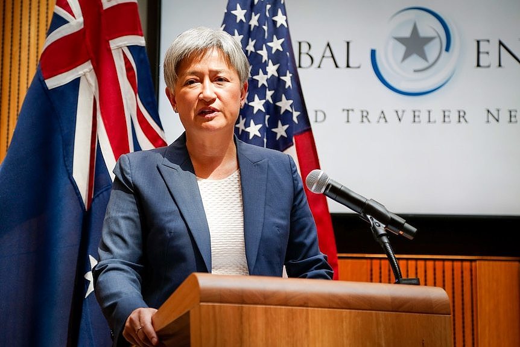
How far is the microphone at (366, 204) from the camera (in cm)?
248.2
